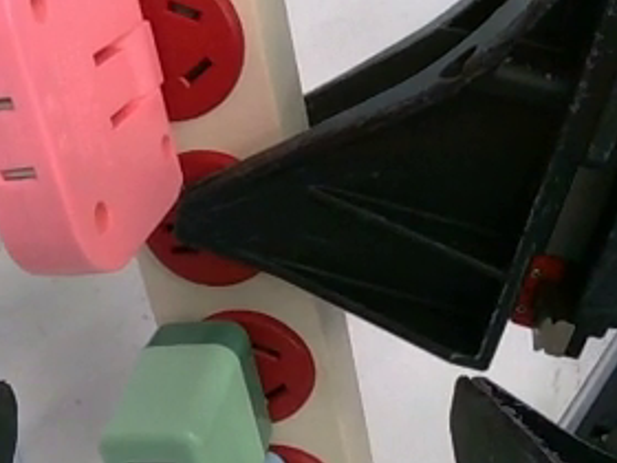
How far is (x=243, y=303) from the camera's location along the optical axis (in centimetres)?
21.9

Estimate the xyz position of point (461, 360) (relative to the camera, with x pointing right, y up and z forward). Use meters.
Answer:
(0.033, -0.028, 0.189)

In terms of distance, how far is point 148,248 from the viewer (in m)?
0.22

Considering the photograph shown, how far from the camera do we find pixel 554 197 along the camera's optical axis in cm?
16.6

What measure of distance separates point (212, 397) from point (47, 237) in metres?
0.06

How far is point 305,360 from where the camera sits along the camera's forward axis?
0.22 metres

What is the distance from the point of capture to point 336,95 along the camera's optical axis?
0.733 ft

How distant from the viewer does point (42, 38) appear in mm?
145

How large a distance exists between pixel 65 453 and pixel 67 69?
220 mm

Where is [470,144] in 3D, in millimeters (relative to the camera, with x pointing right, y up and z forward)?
(33, 18, 177)

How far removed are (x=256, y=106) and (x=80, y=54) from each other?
0.05 metres

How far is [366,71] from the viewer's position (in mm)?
221

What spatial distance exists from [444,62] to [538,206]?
35mm

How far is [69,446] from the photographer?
13.11 inches

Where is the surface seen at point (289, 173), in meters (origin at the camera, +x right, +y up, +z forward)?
(-0.004, 0.013, 0.190)

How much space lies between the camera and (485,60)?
0.16 m

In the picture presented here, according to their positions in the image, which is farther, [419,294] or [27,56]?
[419,294]

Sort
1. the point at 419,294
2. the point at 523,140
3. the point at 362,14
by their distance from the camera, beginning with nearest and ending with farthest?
the point at 523,140, the point at 419,294, the point at 362,14

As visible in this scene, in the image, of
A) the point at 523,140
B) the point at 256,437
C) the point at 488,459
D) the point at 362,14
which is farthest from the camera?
the point at 362,14

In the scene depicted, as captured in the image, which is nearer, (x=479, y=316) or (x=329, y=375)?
(x=479, y=316)

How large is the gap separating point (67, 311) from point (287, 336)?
156mm

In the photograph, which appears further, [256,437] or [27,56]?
[256,437]

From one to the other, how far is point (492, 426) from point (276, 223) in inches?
3.38
